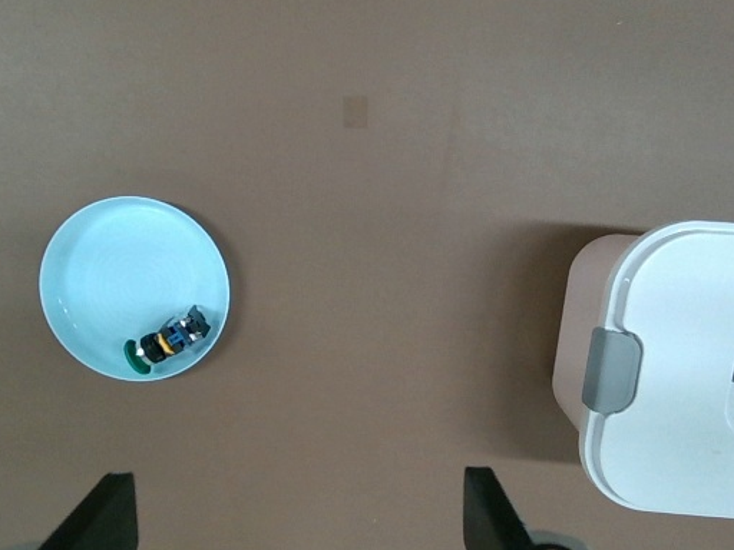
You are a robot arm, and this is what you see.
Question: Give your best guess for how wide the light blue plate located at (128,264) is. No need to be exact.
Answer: Looks like 18 centimetres.

